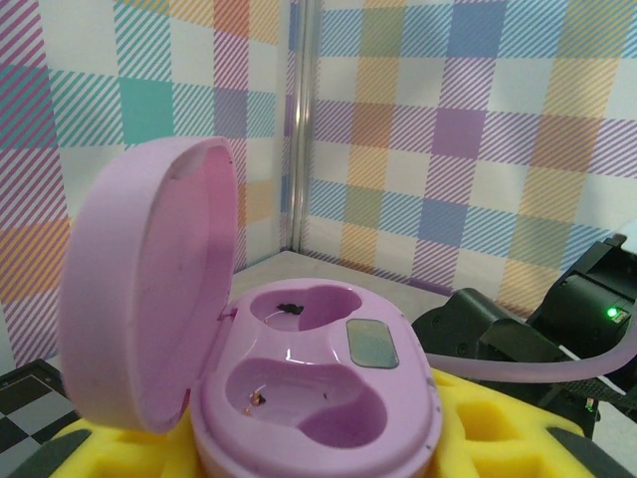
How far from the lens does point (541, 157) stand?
0.679m

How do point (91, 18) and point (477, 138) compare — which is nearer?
point (91, 18)

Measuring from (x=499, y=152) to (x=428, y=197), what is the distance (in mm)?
154

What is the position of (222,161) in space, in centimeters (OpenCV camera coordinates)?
(-1.9, -1.6, 8.1)

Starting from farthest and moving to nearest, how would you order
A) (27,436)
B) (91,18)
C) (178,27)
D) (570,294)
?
(178,27), (91,18), (27,436), (570,294)

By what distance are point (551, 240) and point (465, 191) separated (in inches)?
6.89

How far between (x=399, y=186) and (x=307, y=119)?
25.6cm

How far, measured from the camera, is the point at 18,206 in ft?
1.461

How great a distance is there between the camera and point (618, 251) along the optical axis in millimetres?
228

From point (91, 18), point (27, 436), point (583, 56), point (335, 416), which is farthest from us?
point (583, 56)

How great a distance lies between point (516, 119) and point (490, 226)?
7.83 inches

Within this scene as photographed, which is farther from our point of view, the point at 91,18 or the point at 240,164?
the point at 240,164

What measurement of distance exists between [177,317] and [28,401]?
1.298 feet

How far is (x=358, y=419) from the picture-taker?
0.062 meters

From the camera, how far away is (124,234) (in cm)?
4.5

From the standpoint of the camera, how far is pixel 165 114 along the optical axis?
1.937 ft

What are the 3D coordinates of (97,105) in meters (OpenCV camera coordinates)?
(-0.278, -0.174, 0.498)

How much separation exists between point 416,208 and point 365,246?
0.148 meters

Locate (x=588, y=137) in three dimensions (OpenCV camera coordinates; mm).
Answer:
(456, -169, 638)

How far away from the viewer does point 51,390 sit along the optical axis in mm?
377

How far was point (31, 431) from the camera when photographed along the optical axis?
332mm

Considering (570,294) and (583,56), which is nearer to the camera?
(570,294)

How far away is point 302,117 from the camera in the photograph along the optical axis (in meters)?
0.871
